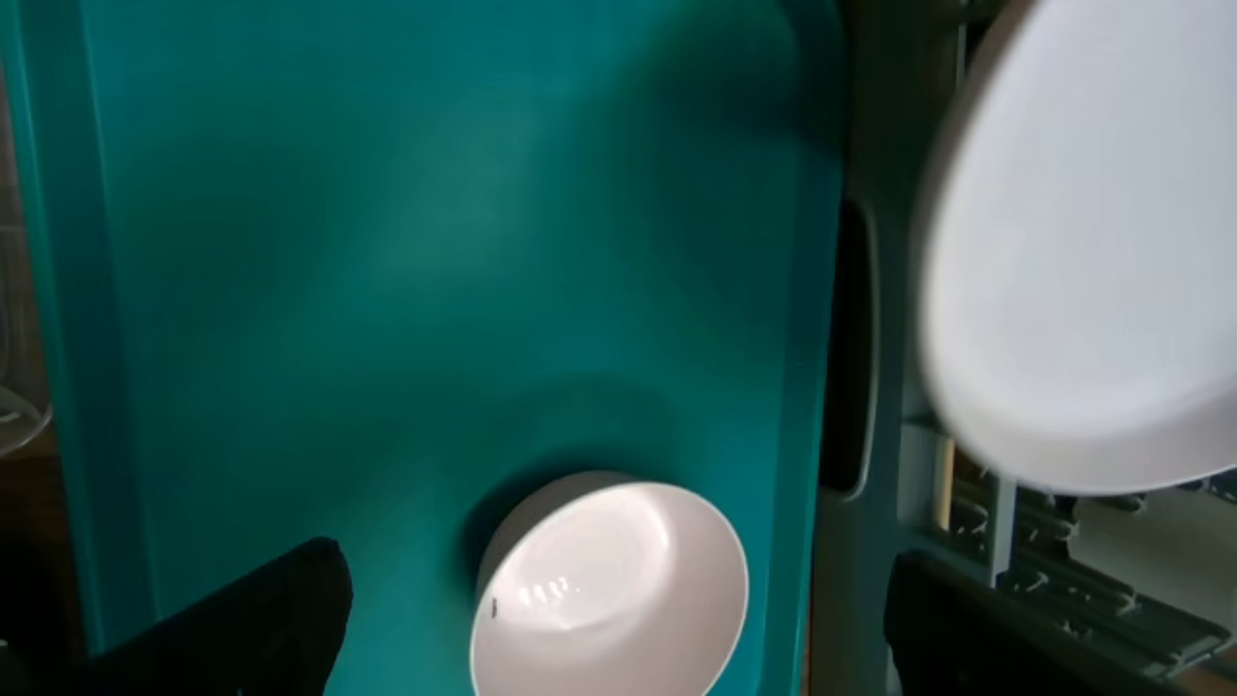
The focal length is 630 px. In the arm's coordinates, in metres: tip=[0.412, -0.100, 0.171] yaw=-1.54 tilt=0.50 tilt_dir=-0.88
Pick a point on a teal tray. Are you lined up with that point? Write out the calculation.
Teal tray: at (435, 229)
Spot straight below the gripper: (448, 369)
Gap right in the image ≈ -0.002 m
Gap up in the image ≈ 0.055 m
Image right, in the arm's axes = (cos(yaw), sin(yaw)) = (cos(-1.54), sin(-1.54)) = (0.031, -1.000)
Image up, in the arm's axes = (-sin(yaw), cos(yaw)) = (1.000, 0.031)
Move = gap right * image right + gap up * image up = -0.002 * (0.031, -1.000) + 0.055 * (1.000, 0.031) = (0.055, 0.004) m
Goal = tip + move = (0.412, -0.100) + (0.055, 0.004) = (0.467, -0.096) m
Distance to move = sqrt(0.055^2 + 0.004^2) = 0.055 m
Lined up (within 0.02 m)? 0.055 >= 0.02, so no
